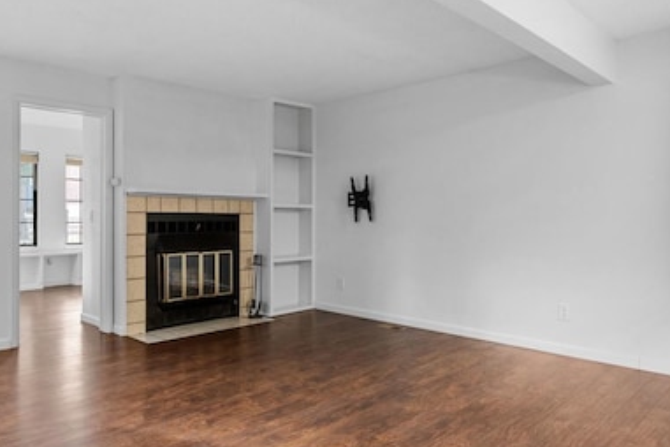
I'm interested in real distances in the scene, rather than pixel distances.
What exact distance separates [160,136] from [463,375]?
3496 millimetres

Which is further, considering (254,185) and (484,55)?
(254,185)

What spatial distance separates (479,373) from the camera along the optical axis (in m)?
3.99

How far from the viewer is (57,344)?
14.8 feet

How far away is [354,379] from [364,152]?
287cm

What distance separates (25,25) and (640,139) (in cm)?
442

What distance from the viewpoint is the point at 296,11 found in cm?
351

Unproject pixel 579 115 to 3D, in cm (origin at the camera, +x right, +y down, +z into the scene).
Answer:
(189, -85, 454)

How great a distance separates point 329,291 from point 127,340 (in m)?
2.44

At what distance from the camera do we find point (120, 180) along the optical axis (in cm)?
493

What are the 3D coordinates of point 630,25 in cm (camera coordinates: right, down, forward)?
(200, -135, 401)

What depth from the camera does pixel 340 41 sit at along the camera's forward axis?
417 centimetres

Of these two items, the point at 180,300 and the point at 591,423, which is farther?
the point at 180,300

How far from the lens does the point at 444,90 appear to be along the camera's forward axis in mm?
5360

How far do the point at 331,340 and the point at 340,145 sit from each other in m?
2.33

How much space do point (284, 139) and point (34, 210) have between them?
4.50 metres

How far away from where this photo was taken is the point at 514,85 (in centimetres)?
489

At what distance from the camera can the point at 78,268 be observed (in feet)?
28.2

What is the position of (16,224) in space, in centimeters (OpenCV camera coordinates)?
(-265, 1, 430)

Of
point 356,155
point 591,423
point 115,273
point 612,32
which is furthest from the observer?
point 356,155

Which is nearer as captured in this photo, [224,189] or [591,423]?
[591,423]

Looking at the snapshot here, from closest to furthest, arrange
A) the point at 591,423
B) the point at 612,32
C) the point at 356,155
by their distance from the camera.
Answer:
the point at 591,423 → the point at 612,32 → the point at 356,155

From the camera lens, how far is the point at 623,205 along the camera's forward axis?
14.2ft
